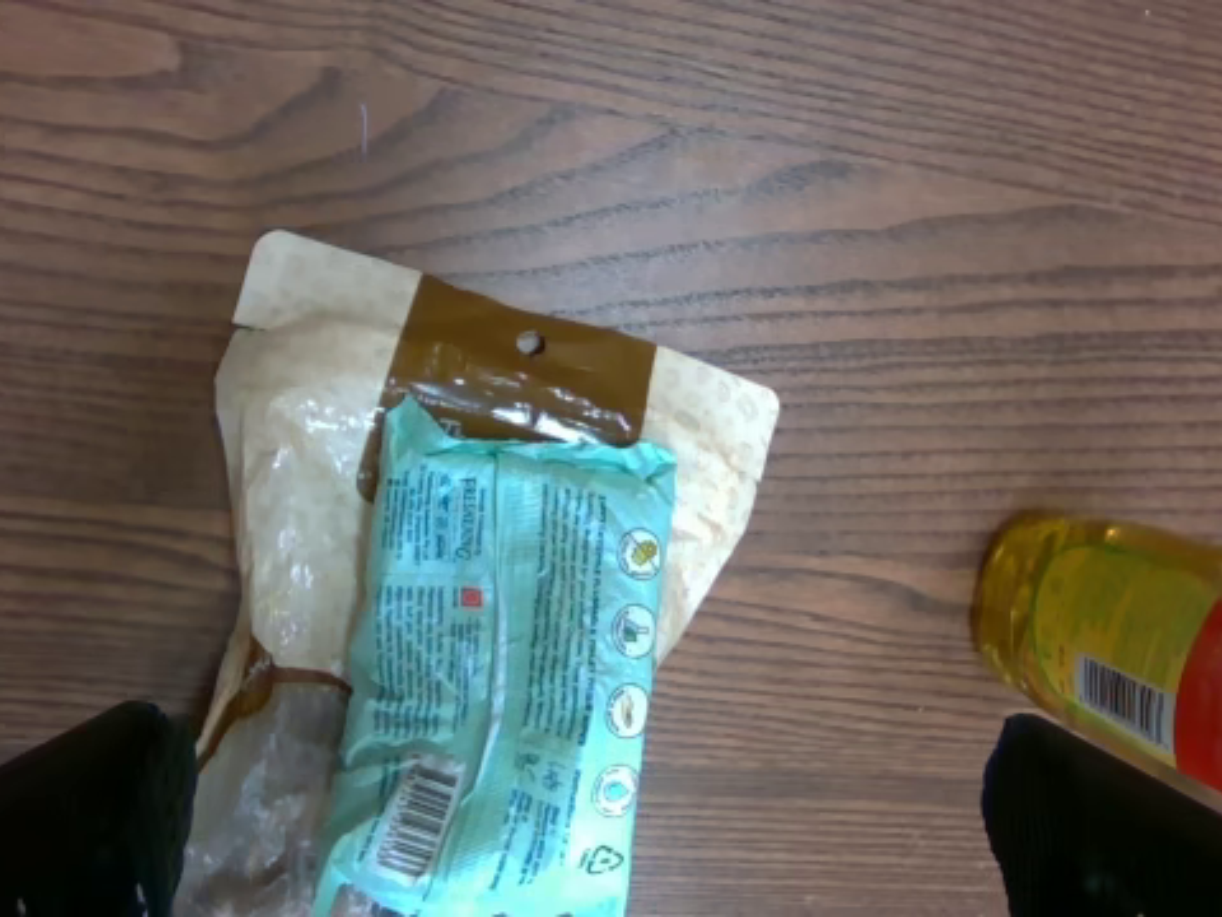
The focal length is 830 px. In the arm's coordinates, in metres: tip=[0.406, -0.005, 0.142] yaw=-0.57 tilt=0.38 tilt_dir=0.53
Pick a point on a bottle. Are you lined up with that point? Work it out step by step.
Bottle: at (1139, 627)
Spot straight below the gripper: (495, 546)
Offset right in the picture ≈ 0.167 m
Offset up in the picture ≈ -0.023 m
Picture right, in the arm's axes = (cos(yaw), sin(yaw)) = (cos(-0.57), sin(-0.57)) = (0.842, -0.540)
Picture up, in the arm's axes = (-sin(yaw), cos(yaw)) = (0.540, 0.842)
Move = offset right × picture right + offset up × picture up = 0.167 × (0.842, -0.540) + (-0.023) × (0.540, 0.842) = (0.128, -0.110) m
Goal = tip + move = (0.406, -0.005) + (0.128, -0.110) = (0.534, -0.115) m
Length of the move = √(0.128² + (-0.110)²) = 0.169 m
Lined up (within 0.02 m)? 0.169 ≥ 0.02, so no
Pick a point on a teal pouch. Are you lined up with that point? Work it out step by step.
Teal pouch: at (482, 816)
Spot straight below the gripper: (495, 546)
Offset right in the picture ≈ -0.004 m
Offset up in the picture ≈ -0.063 m
Picture right, in the arm's axes = (cos(yaw), sin(yaw)) = (cos(-0.57), sin(-0.57)) = (0.842, -0.540)
Picture up, in the arm's axes = (-sin(yaw), cos(yaw)) = (0.540, 0.842)
Move = offset right × picture right + offset up × picture up = -0.004 × (0.842, -0.540) + (-0.063) × (0.540, 0.842) = (-0.037, -0.051) m
Goal = tip + move = (0.406, -0.005) + (-0.037, -0.051) = (0.369, -0.056) m
Length of the move = √((-0.037)² + (-0.051)²) = 0.063 m
Lined up (within 0.02 m)? 0.063 ≥ 0.02, so no
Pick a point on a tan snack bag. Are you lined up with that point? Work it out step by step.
Tan snack bag: at (362, 332)
Spot straight below the gripper: (495, 546)
Offset right in the picture ≈ -0.033 m
Offset up in the picture ≈ 0.051 m
Picture right, in the arm's axes = (cos(yaw), sin(yaw)) = (cos(-0.57), sin(-0.57)) = (0.842, -0.540)
Picture up, in the arm's axes = (-sin(yaw), cos(yaw)) = (0.540, 0.842)
Move = offset right × picture right + offset up × picture up = -0.033 × (0.842, -0.540) + 0.051 × (0.540, 0.842) = (0.000, 0.061) m
Goal = tip + move = (0.406, -0.005) + (0.000, 0.061) = (0.406, 0.056) m
Length of the move = √(0.000² + 0.061²) = 0.061 m
Lined up (within 0.02 m)? 0.061 ≥ 0.02, so no
